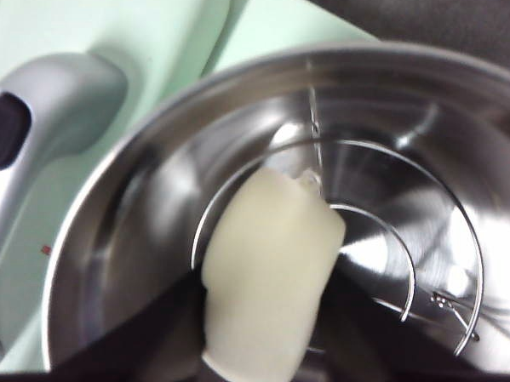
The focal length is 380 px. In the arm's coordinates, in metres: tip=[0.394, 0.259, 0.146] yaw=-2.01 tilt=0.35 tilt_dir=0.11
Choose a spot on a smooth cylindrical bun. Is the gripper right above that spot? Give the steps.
Smooth cylindrical bun: at (267, 284)
Spot straight below the gripper: (265, 268)
Error right in the image: about 0.006 m
Error up in the image: about 0.006 m (measured parallel to the ground, though from here the point appears below the landing spot)
Image right, in the arm's axes = (cos(yaw), sin(yaw)) = (cos(-2.01), sin(-2.01)) = (-0.425, -0.905)
Image up, in the arm's axes = (-sin(yaw), cos(yaw)) = (0.905, -0.425)
Move = error right * image right + error up * image up = 0.006 * (-0.425, -0.905) + 0.006 * (0.905, -0.425) = (0.003, -0.008) m
New position = tip + move = (0.394, 0.259) + (0.003, -0.008) = (0.397, 0.251) m
Length of the move = sqrt(0.003^2 + (-0.008)^2) = 0.009 m
Lined up (within 0.02 m)? 0.009 < 0.02, so yes
